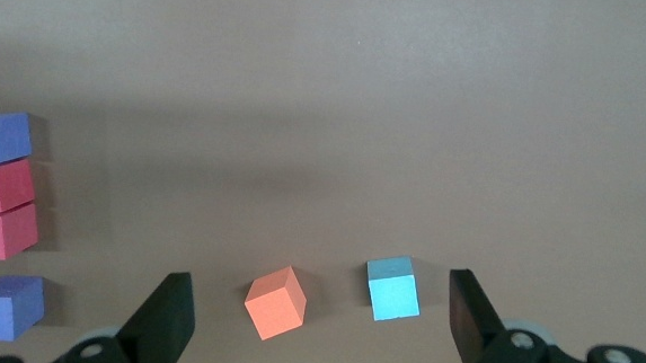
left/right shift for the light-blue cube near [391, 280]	right: 68 mm
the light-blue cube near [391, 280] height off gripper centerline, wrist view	down: 201 mm
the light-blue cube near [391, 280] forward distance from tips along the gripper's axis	389 mm
